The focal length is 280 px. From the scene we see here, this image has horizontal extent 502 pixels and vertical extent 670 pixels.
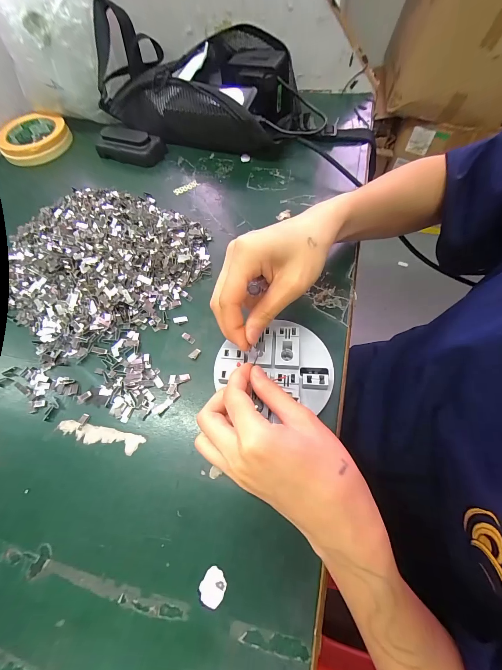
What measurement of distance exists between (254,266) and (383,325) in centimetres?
86.2

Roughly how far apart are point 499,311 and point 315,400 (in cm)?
14.3

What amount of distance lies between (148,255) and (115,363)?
0.418 feet

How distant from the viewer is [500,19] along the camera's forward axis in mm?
874

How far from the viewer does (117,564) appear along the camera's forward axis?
0.19 meters

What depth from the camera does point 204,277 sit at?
314 mm

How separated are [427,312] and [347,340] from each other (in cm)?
77.6

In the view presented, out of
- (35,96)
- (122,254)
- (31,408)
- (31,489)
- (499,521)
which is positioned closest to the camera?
(499,521)

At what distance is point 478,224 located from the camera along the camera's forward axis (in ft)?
0.84

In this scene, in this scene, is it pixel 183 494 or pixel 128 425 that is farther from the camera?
pixel 128 425

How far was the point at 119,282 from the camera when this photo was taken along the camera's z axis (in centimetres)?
29.9

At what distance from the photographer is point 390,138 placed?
1258 mm

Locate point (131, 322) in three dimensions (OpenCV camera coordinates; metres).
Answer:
(-0.126, -0.012, 0.289)

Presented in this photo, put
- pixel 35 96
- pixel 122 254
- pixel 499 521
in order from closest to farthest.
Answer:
pixel 499 521 < pixel 122 254 < pixel 35 96

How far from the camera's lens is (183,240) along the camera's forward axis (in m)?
0.33

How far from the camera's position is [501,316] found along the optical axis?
7.57 inches

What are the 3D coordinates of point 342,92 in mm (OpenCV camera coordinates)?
(147, -392, 467)

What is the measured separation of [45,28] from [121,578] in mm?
636

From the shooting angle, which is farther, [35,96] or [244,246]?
[35,96]

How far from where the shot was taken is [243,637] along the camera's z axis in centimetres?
17.2

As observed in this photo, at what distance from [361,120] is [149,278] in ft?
1.29

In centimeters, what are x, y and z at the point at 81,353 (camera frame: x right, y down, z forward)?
(-17.2, 2.0, 27.5)

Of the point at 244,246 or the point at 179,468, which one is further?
the point at 179,468
